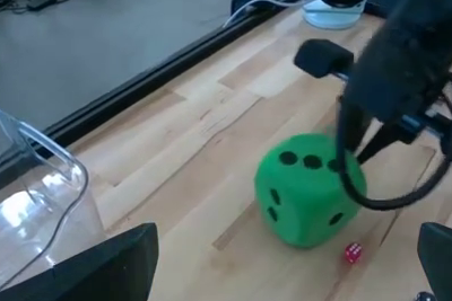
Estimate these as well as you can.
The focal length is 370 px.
Width across the green die at <307, 206>, please. Measure in millimetres.
75 mm
distance camera the green die at <307, 206>
Measure in millimetres.
297 mm
